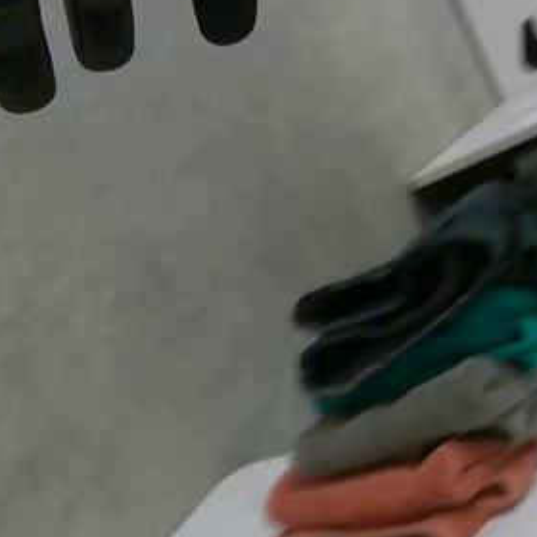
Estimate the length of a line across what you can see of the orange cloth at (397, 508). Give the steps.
Physical span ≈ 20.7 cm
Opposite edges: (286, 529), (532, 484)
Span in the image = √((532 − 286)² + (529 − 484)²) = 250 px
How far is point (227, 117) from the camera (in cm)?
121.5
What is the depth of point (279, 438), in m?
1.067
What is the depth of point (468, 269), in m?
0.555
